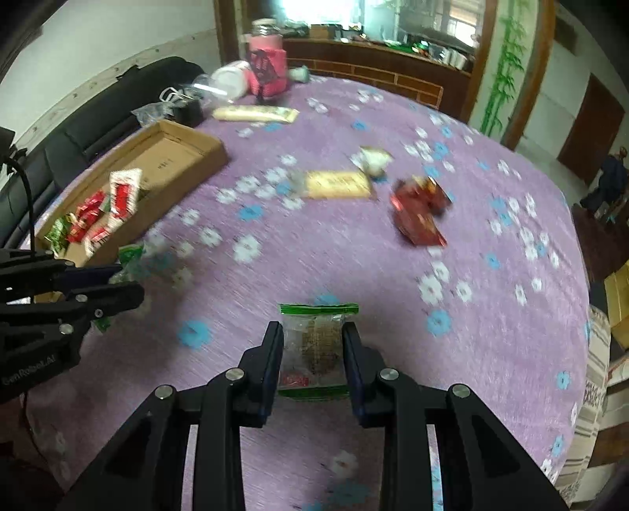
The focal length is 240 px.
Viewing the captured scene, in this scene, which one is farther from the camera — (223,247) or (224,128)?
(224,128)

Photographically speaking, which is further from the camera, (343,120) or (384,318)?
(343,120)

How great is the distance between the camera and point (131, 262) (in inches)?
5.56

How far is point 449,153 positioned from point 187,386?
42.9cm

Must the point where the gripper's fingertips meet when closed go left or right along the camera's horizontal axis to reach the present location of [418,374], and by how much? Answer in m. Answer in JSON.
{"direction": "right", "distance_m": 0.076}

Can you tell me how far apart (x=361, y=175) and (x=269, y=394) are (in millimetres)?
234

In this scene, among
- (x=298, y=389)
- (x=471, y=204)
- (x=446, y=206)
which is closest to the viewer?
(x=298, y=389)

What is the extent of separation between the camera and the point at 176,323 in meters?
0.167

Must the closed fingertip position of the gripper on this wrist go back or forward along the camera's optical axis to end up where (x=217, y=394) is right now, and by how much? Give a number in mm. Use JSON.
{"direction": "back", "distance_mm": 65}

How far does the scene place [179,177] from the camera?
214 mm

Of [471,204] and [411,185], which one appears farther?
[471,204]

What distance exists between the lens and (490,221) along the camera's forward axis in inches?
9.04

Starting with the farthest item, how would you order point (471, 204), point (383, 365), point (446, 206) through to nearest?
point (471, 204), point (446, 206), point (383, 365)

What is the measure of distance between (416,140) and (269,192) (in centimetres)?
25.1

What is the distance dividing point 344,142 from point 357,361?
0.979 feet

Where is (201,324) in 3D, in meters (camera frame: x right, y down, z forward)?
(-0.084, 0.045, 0.168)

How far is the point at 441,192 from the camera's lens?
0.214 m

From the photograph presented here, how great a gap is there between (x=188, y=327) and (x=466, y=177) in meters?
0.374

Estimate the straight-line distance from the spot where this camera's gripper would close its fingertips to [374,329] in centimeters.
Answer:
6.1

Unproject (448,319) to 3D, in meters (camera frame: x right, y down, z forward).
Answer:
(0.111, 0.044, 0.170)

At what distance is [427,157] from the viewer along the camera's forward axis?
0.962 feet

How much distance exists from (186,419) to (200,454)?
0.025 m

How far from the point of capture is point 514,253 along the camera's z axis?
8.02 inches

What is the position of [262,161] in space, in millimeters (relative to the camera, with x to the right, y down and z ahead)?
(-61, -128, 273)

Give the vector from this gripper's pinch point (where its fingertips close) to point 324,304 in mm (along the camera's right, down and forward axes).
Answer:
(9, -8, 50)

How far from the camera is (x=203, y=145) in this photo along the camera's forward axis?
0.261m

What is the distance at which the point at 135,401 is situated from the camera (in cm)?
12.9
